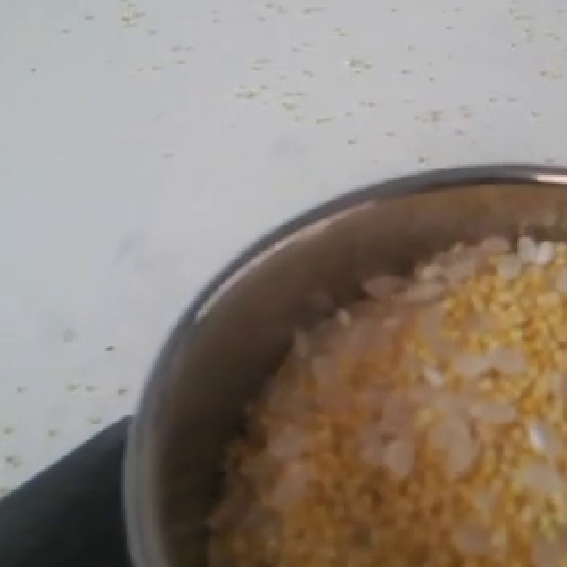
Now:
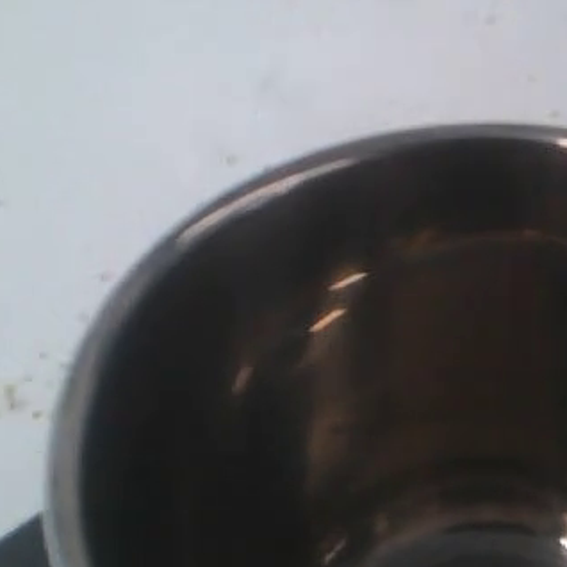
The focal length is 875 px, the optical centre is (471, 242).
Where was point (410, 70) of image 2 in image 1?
hidden
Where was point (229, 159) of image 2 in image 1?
[68, 329]
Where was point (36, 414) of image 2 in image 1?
out of view
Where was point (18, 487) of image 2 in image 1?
out of view
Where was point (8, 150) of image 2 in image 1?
out of view
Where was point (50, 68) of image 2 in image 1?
out of view
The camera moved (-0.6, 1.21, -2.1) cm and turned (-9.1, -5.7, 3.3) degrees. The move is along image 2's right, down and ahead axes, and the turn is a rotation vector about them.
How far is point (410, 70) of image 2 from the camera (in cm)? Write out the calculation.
Same point in image 1: hidden, so can't triangulate
Estimated depth ≈ 22.5 cm
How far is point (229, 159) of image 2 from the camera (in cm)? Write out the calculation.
Same point in image 1: (68, 329)
Lens distortion: small
Without the rotation = (68, 329) rotated by (9.1, 5.7, -3.3) degrees = (172, 209)
Parallax in x = 172 - 229 = -57 px
Pixels from centre = 172 - 471 = -299 px
Depth = (focal length × move right - pixels from centre × move ahead) / parallax = (875 × (-0.6) - (-299) × (-2.1)) / (-57) = (-525 - 627.9) / (-57) = -1152.9 / (-57) = 20.2 cm
